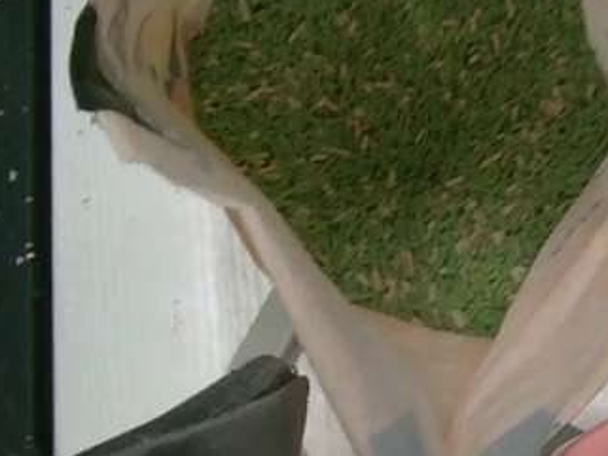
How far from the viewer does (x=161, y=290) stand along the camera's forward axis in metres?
0.35

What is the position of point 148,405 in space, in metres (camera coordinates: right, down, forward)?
(-0.060, 0.072, 0.344)

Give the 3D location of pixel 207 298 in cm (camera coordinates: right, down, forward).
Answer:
(-3.7, 2.9, 35.0)

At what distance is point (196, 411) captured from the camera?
0.12 metres

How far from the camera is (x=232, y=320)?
345 millimetres

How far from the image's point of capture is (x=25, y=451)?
0.35 meters

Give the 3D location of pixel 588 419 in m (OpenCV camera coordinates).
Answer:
(0.110, 0.074, 0.299)

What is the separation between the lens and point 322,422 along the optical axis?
32.7cm

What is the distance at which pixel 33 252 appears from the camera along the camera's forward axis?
37.2 cm

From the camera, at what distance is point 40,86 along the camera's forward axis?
1.286ft

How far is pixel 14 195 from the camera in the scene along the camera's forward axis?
381 mm

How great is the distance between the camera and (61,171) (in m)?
0.38
